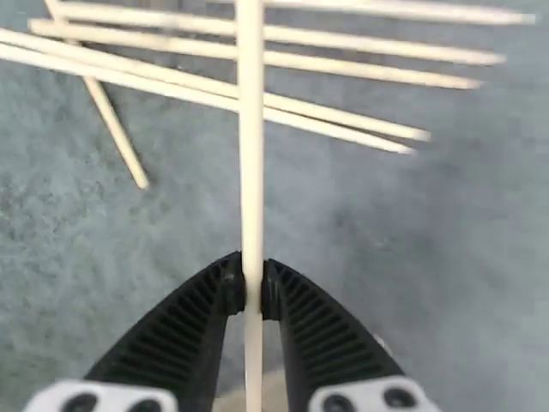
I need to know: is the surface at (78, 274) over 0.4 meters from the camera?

nope

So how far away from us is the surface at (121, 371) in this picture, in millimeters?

~81 millimeters

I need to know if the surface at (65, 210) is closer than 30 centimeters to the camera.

yep

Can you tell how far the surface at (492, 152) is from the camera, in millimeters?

~221 millimeters

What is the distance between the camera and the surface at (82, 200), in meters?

~0.199 meters

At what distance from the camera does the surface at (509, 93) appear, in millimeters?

~207 millimeters

